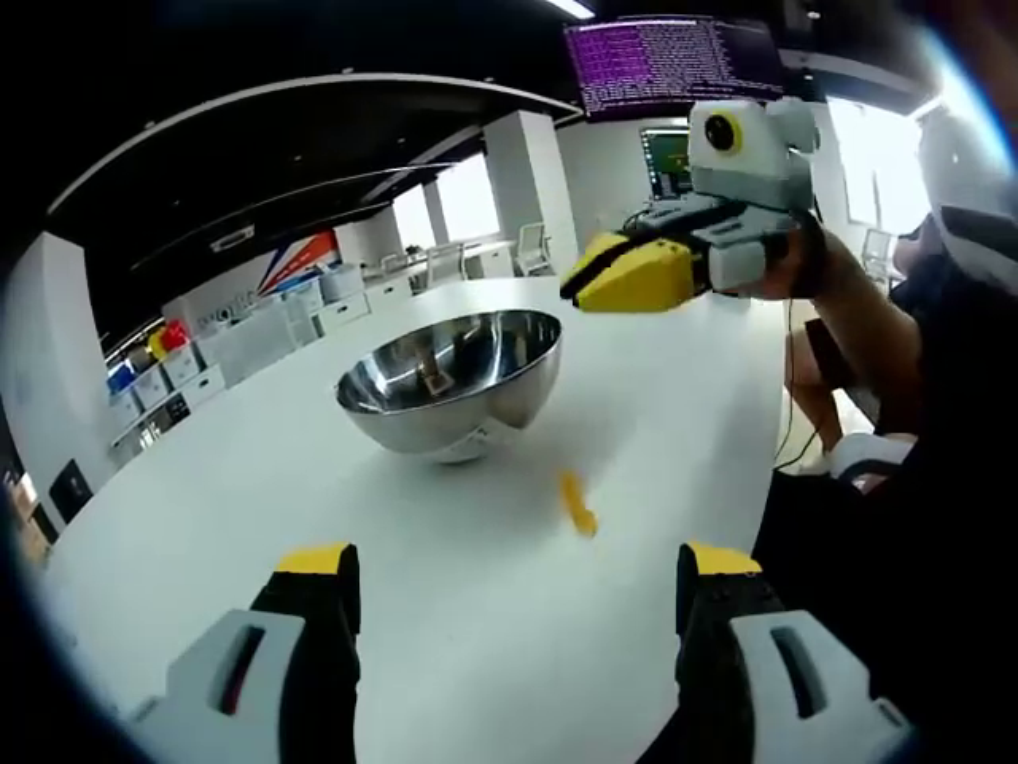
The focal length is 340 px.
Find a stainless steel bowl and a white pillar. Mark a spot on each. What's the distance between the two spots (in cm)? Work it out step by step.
Stainless steel bowl: at (482, 397), depth ~ 20.4 cm
White pillar: at (525, 159), depth ~ 356.7 cm
Offset in the image plane ~ 291.3 cm
Depth offset = 356.7 - 20.4 = 336.3 cm
Straight-line distance = sqrt(offset in the image plane**2 + depth offset**2) = sqrt(291.3**2 + 336.3**2) = 444.9 cm
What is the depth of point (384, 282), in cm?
241.6
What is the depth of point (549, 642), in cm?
13.6
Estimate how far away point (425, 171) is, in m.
5.067
